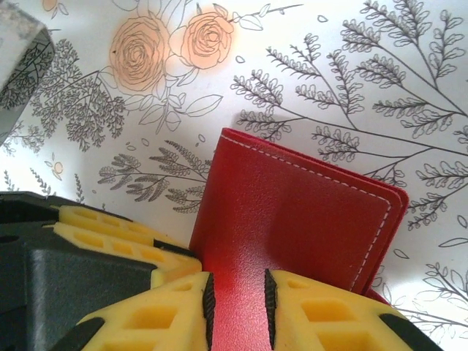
Alignment to the red wallet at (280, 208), two components please: lateral and vertical. 0.016 m right and 0.015 m up
How far should I advance the hand so its fingertips are level with the red wallet? 0.022 m
